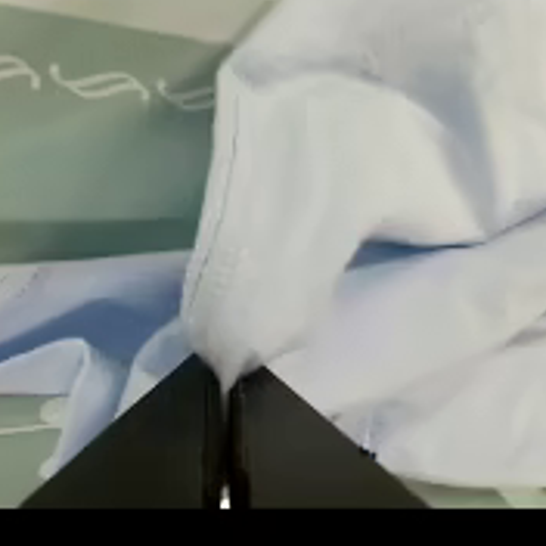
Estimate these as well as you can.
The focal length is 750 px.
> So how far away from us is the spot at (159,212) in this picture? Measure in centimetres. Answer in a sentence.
The depth is 25.1 cm.
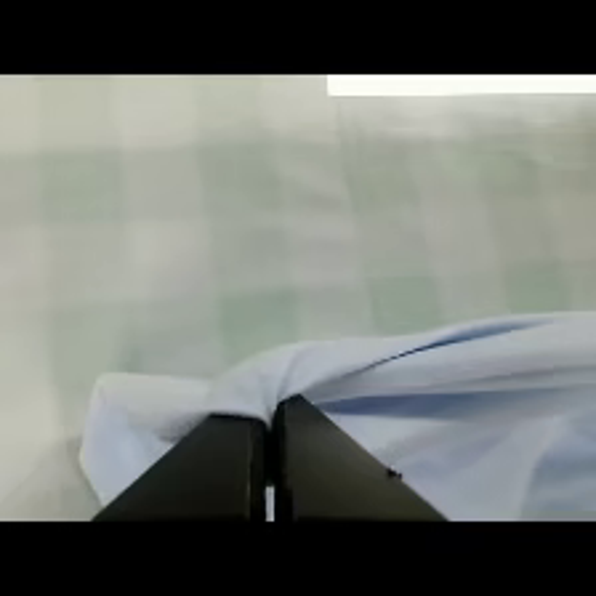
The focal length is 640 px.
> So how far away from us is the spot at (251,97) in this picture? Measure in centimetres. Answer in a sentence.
The depth is 33.3 cm.
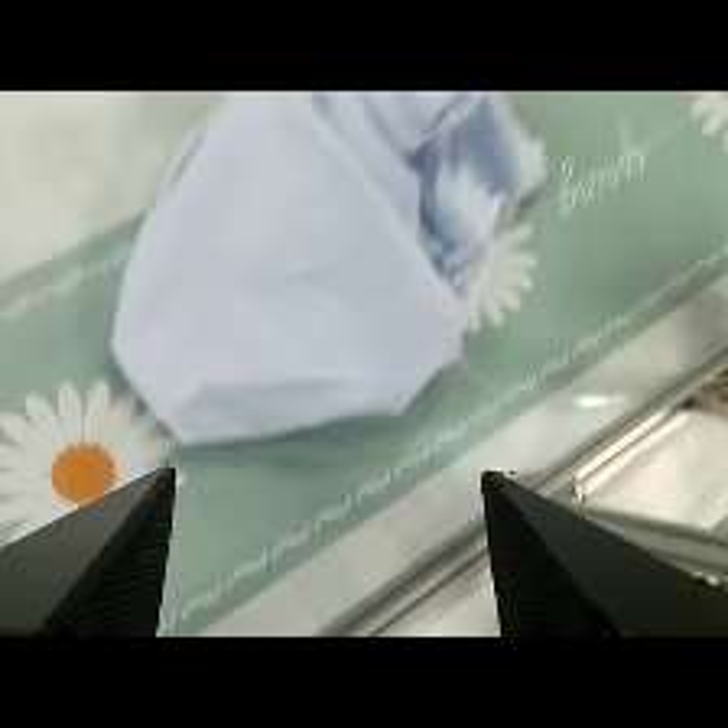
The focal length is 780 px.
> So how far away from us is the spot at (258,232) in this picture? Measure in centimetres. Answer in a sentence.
The depth is 53.7 cm.
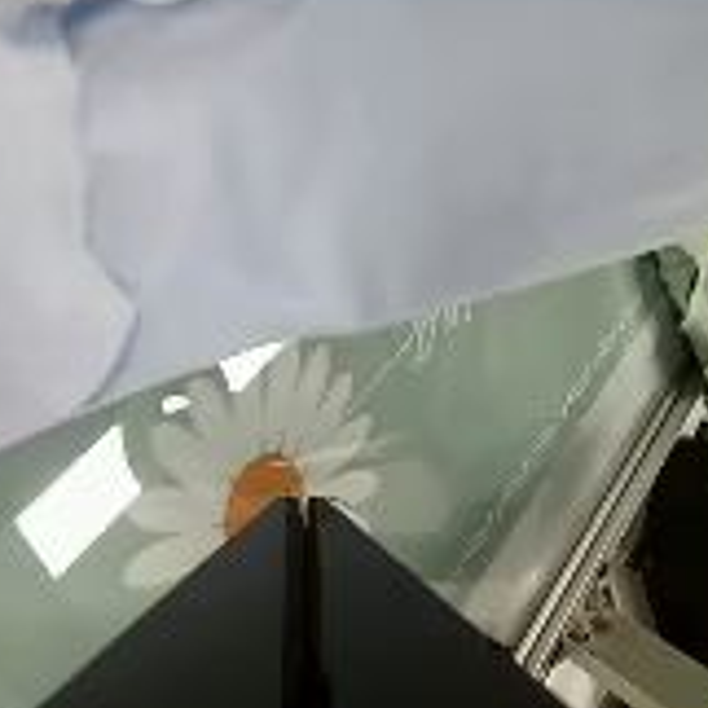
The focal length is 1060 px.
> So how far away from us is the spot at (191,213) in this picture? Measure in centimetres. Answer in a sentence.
The depth is 31.4 cm.
